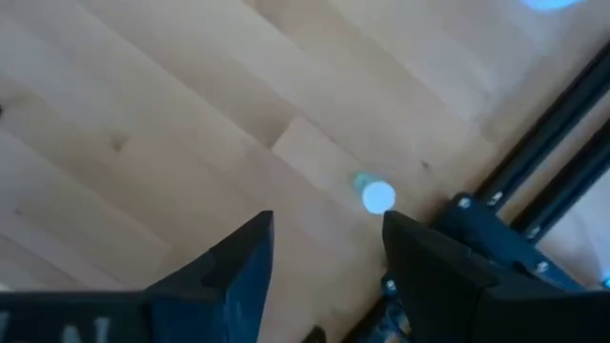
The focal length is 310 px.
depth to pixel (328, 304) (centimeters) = 34
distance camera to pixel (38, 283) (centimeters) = 34
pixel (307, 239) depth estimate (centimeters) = 32
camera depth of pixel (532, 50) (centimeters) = 28
